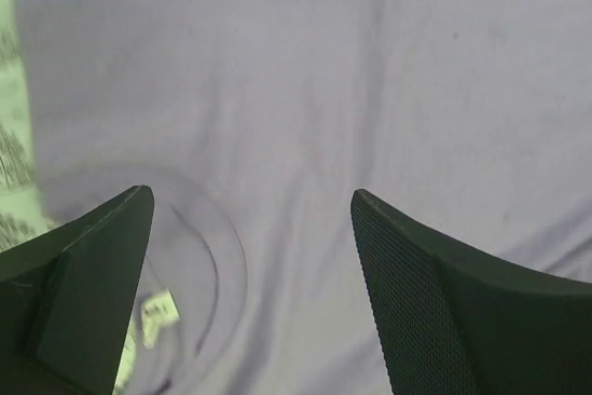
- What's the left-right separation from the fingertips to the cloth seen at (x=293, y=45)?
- 2.5 centimetres right.
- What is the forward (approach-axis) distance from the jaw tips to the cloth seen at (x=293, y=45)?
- 12.1 centimetres.
